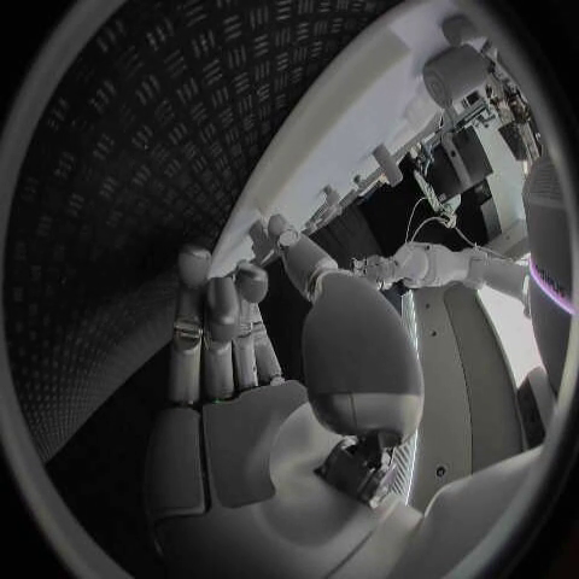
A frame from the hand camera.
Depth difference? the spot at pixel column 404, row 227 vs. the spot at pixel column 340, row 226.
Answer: 53 cm
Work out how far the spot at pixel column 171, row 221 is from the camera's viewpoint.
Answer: 6 cm
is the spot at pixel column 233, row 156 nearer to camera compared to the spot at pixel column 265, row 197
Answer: yes
